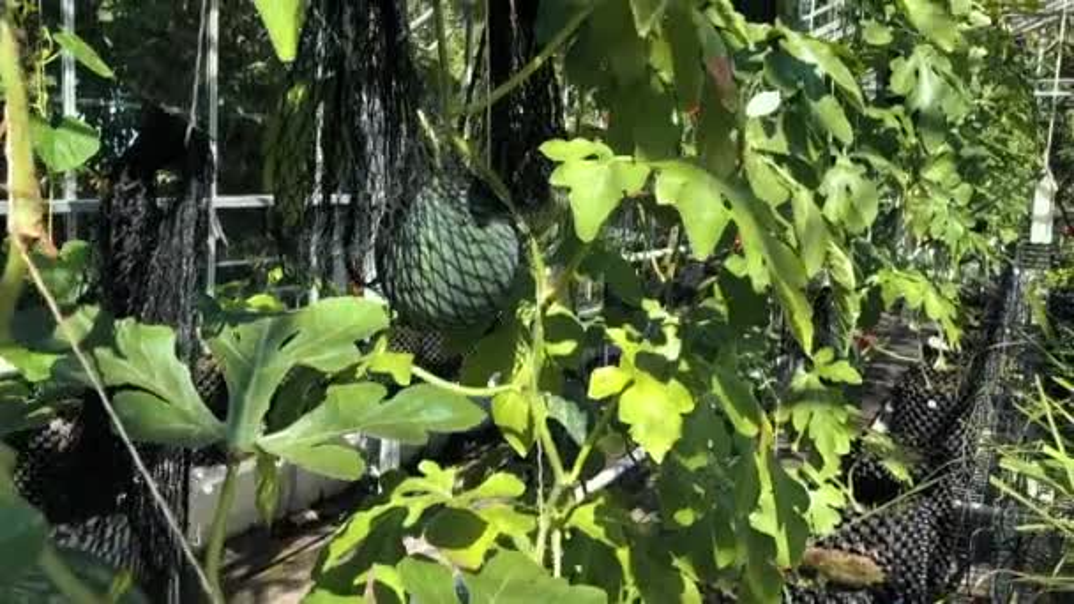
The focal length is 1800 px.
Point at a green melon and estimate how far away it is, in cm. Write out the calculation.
Location: (449, 256)
Opposite edges: (426, 327), (470, 184)
Size in the image = sqrt((470 - 426)**2 + (327 - 184)**2) = 150 px
Actual size ~ 18.0 cm
Distance = focal length * actual size / size in the image = 1800 * 18.0 / 150 = 216.0 cm
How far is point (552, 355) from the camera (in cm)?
240.9
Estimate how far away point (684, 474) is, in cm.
248.7
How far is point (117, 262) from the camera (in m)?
2.317
